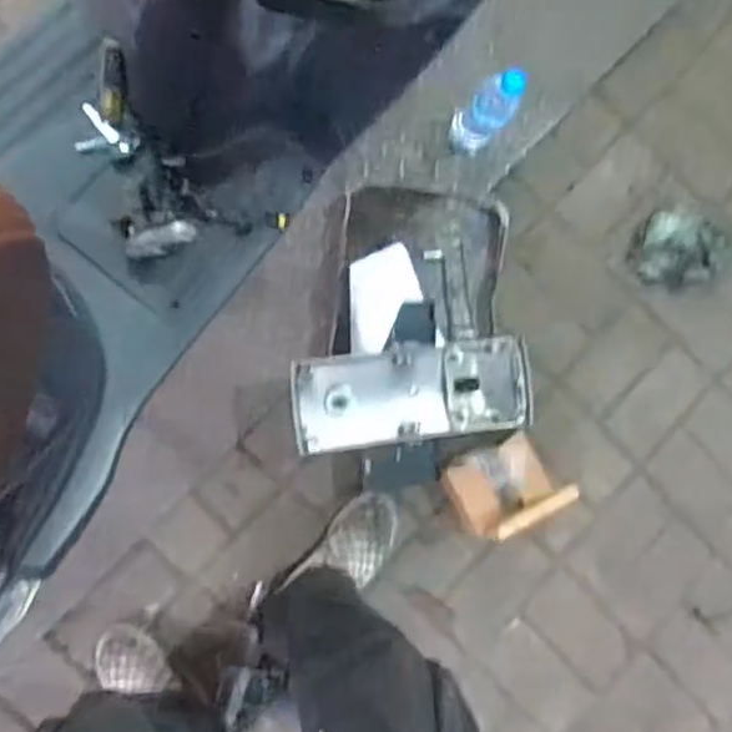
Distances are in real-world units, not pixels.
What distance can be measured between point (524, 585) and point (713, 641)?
0.370 meters

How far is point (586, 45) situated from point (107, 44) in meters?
0.834

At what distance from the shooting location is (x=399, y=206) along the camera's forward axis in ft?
4.172

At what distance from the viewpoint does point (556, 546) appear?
133.8cm

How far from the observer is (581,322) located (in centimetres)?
135.0

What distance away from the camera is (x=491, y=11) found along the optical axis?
1.373m

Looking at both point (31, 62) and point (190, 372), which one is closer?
point (31, 62)

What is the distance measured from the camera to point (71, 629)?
1.236 metres

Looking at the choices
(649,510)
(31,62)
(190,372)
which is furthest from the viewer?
(649,510)

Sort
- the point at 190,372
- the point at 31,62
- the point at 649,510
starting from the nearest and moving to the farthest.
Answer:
the point at 31,62
the point at 190,372
the point at 649,510

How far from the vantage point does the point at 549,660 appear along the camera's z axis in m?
1.336

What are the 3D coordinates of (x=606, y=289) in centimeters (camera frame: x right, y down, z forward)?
(41.3, -13.1, 135.2)

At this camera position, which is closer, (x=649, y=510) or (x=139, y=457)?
(x=139, y=457)

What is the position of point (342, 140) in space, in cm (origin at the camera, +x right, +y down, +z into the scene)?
(-2.9, -27.8, 95.7)

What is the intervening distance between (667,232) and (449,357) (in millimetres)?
466

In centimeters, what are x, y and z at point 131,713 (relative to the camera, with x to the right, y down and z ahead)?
(-22.4, 33.2, 75.5)

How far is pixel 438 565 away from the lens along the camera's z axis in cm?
129.9

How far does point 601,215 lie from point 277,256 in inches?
22.54

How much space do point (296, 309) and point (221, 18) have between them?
0.520 m

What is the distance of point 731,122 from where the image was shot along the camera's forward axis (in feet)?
4.600

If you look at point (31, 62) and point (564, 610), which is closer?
point (31, 62)

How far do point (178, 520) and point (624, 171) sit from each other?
3.163 feet

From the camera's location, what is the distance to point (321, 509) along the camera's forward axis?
4.279 feet
